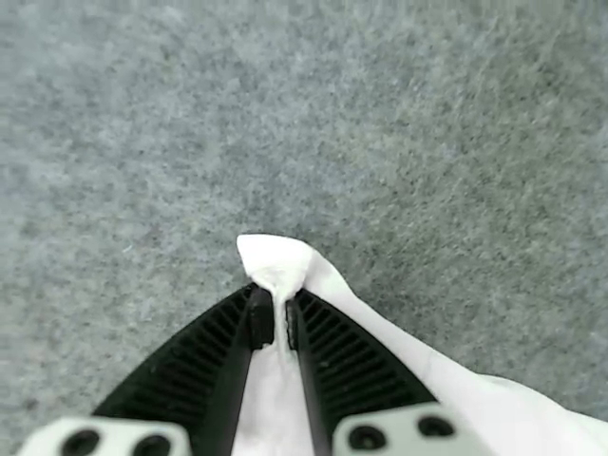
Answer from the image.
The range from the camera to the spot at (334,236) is five inches.
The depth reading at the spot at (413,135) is five inches.
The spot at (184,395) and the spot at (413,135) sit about three inches from each other.
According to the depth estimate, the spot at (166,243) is five inches from the camera.
